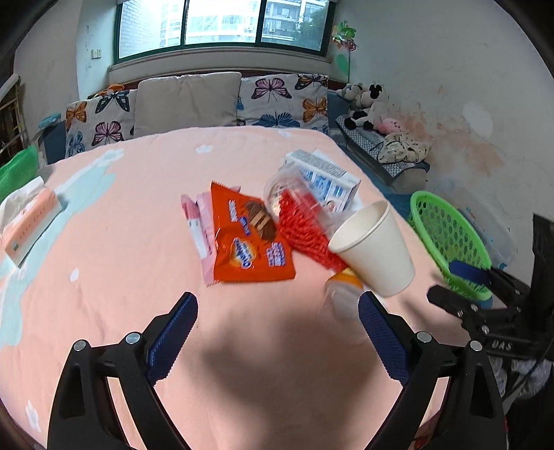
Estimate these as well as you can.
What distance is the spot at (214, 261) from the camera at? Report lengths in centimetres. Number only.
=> 20.7
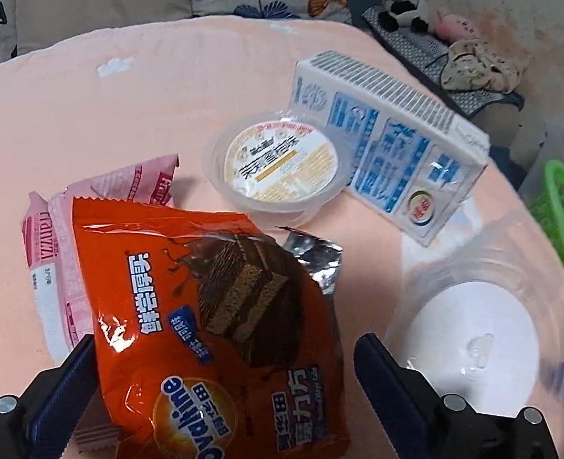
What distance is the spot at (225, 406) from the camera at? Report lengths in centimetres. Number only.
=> 8.5
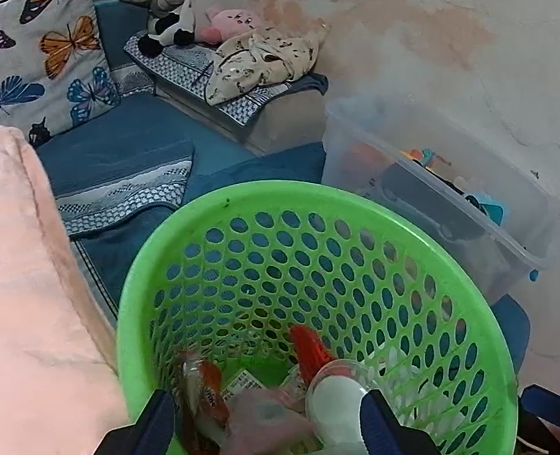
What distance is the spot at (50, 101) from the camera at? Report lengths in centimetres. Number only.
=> 84.8
